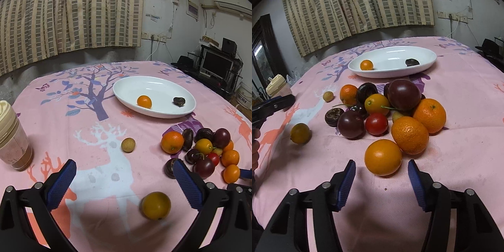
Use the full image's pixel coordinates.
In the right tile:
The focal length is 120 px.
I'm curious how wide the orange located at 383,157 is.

38 mm wide.

